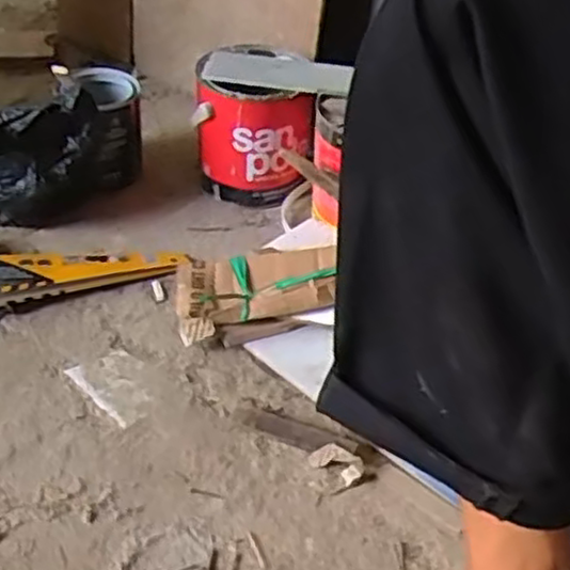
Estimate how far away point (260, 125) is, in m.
0.962
